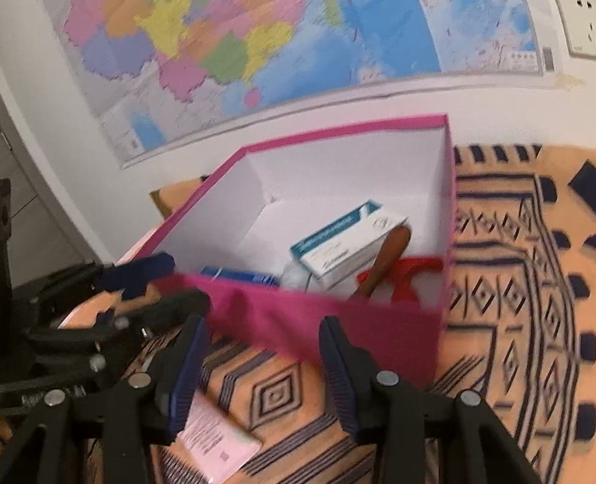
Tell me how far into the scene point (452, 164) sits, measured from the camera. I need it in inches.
7.8 inches
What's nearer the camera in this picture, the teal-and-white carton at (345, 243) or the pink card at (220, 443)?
the pink card
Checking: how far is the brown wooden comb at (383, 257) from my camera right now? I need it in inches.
10.7 inches
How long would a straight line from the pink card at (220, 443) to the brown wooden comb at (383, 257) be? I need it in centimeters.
21.5 centimeters
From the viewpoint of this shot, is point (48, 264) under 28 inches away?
no
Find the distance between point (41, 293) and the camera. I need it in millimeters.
131 millimeters
